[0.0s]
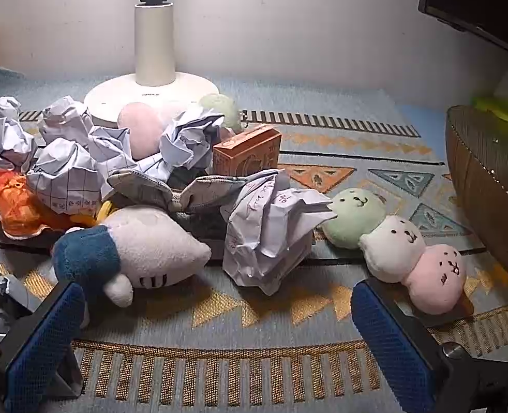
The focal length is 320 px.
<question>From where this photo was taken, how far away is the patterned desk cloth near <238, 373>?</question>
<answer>~6 inches</answer>
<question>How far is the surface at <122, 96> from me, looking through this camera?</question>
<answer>~12 inches</answer>
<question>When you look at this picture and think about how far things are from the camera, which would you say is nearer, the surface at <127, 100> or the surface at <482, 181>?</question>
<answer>the surface at <482, 181></answer>
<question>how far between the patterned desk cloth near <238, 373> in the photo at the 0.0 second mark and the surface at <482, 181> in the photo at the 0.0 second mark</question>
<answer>~7 inches</answer>
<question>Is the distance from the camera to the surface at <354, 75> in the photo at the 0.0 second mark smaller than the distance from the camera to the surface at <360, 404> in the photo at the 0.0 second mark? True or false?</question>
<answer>false</answer>
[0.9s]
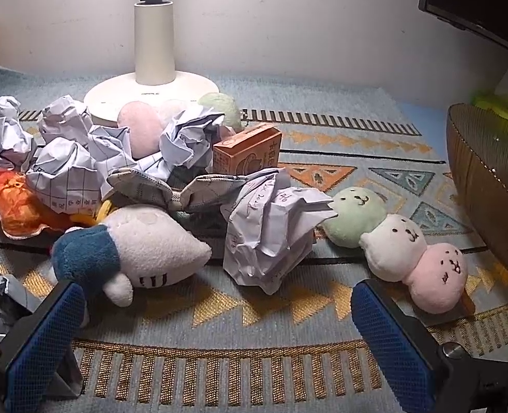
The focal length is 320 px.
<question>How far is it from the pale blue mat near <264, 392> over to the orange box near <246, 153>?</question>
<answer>~6 inches</answer>
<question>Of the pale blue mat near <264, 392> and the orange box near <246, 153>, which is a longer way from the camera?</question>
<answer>the orange box</answer>
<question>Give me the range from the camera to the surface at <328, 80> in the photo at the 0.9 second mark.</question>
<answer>~17 inches</answer>
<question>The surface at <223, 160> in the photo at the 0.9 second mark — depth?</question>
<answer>~8 inches</answer>
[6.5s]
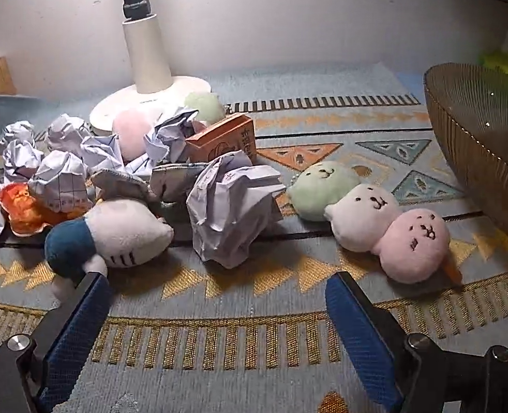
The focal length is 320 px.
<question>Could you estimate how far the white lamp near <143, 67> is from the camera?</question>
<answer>~14 inches</answer>
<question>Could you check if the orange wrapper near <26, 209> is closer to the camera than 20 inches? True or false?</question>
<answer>true</answer>
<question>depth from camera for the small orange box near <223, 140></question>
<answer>~9 inches</answer>
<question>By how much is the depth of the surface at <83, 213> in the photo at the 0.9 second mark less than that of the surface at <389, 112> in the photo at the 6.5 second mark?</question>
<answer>6 inches</answer>
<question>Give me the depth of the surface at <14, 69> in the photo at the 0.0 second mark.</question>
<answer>~14 inches</answer>
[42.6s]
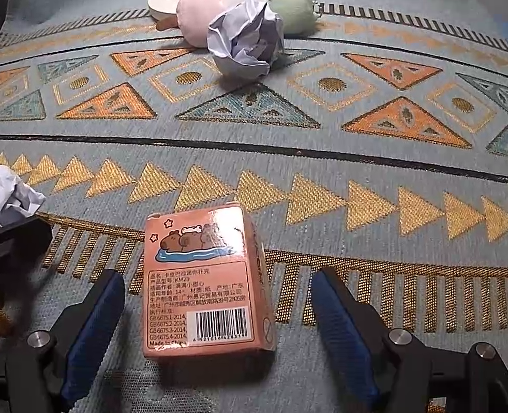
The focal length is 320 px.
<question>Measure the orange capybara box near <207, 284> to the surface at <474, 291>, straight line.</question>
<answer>~5 inches</answer>
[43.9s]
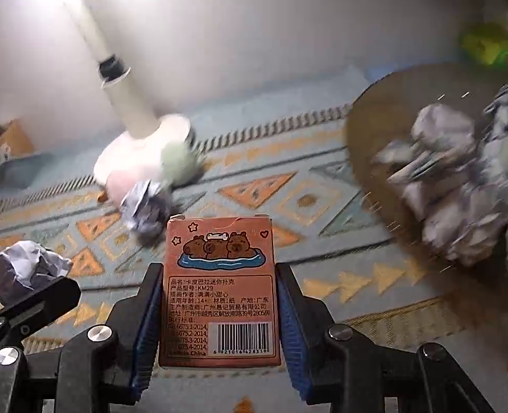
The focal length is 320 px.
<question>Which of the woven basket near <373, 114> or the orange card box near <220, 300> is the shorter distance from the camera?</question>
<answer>the orange card box</answer>
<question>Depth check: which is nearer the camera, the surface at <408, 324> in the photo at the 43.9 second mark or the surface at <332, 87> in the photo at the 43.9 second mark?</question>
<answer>the surface at <408, 324> in the photo at the 43.9 second mark</answer>
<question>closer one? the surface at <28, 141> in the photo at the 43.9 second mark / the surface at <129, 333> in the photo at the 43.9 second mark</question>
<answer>the surface at <129, 333> in the photo at the 43.9 second mark</answer>
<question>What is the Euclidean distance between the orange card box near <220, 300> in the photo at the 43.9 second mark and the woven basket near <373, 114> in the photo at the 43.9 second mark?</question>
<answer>~9 inches</answer>
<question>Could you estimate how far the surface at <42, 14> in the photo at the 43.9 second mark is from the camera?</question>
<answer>~14 inches</answer>
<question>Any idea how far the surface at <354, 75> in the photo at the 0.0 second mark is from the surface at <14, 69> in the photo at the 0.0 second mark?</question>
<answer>~21 inches</answer>
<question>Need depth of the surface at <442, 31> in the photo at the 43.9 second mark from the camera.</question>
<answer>~15 inches</answer>
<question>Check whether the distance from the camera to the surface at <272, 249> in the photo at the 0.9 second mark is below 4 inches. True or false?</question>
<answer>false</answer>
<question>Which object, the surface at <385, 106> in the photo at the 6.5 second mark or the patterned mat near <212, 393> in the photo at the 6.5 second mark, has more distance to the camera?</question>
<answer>the surface at <385, 106> in the photo at the 6.5 second mark</answer>
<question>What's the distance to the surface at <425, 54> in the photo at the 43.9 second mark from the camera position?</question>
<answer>~16 inches</answer>
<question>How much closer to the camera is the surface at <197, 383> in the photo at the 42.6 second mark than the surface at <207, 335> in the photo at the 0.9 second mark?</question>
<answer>2 inches</answer>
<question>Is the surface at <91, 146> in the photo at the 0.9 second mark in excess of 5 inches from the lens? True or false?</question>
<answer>true</answer>
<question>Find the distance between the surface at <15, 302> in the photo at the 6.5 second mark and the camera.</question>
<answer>~7 inches</answer>
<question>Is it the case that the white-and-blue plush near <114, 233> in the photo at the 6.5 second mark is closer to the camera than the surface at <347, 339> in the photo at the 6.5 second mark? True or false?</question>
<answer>false</answer>
